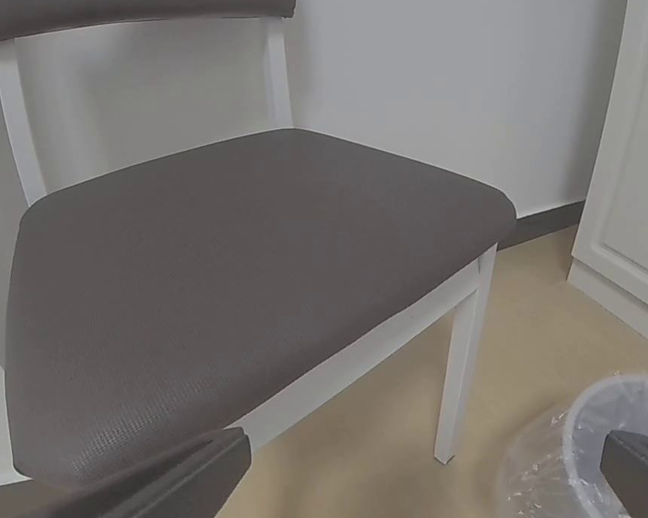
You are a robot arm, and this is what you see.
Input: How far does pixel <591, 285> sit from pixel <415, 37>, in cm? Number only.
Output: 71.0
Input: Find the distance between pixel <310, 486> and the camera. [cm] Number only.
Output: 54.4
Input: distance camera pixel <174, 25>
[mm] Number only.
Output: 524
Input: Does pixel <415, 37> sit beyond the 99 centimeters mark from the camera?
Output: Nope.
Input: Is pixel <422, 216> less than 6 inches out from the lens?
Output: Nope.
